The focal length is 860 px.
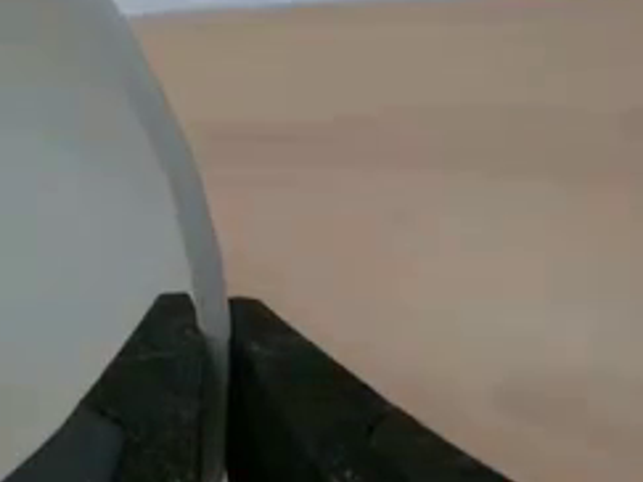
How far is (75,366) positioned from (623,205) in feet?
0.66

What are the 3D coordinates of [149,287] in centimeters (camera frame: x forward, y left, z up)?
(11.8, 2.4, -0.6)

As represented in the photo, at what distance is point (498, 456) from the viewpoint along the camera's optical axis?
277 mm

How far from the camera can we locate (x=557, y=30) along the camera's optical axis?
299mm

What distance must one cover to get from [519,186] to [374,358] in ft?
0.23

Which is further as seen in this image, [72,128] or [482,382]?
[482,382]

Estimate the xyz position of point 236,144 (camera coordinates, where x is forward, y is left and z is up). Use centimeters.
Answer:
(30.8, 3.1, 3.5)

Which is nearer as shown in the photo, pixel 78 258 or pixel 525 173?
pixel 78 258

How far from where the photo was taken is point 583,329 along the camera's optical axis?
0.28 m

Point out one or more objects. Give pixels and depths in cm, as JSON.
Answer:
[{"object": "shelf board", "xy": [546, 239], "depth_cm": 28.7}]

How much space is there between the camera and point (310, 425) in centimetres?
7.3

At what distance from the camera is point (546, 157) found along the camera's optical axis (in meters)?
0.29

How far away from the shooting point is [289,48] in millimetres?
313

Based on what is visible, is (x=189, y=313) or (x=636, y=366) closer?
(x=189, y=313)

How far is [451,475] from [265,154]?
0.803ft

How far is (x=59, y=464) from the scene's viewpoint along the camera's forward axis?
0.06 metres

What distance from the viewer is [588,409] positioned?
275mm

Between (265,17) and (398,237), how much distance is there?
0.10 metres
